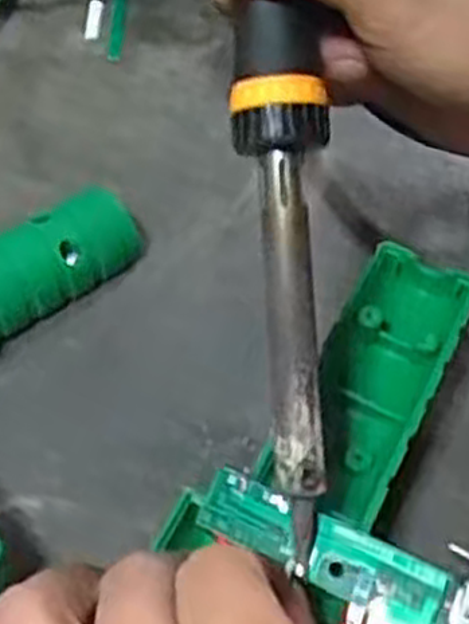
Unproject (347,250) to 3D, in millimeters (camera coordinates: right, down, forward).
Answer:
(40, -23, 355)

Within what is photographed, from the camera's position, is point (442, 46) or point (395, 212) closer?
point (442, 46)

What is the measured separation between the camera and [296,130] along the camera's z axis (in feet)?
0.781

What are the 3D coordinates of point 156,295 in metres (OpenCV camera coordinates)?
(-0.027, -0.006, 0.344)

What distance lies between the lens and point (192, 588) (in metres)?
0.209

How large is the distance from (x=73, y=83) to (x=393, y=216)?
0.145m

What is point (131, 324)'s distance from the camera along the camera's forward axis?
33.6 centimetres

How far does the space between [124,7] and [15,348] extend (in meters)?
0.187

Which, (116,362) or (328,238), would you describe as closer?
(116,362)

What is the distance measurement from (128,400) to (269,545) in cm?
8.2

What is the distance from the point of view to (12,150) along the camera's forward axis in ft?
1.245

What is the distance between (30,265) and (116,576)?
137mm

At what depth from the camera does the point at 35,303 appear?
0.328 metres

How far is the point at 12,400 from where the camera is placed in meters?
0.315

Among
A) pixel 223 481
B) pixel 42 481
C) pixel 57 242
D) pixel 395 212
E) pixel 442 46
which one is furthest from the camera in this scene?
pixel 395 212

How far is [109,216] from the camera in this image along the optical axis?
343 millimetres

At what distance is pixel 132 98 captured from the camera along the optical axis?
15.87 inches

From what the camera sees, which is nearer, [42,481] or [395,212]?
[42,481]

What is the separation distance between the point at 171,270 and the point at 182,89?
0.318 feet

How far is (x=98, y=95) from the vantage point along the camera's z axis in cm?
40.1

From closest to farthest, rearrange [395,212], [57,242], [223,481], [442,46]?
[442,46]
[223,481]
[57,242]
[395,212]

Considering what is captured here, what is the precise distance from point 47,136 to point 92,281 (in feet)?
0.265

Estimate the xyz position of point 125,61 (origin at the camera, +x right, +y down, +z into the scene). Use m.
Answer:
(-0.047, -0.110, 0.418)
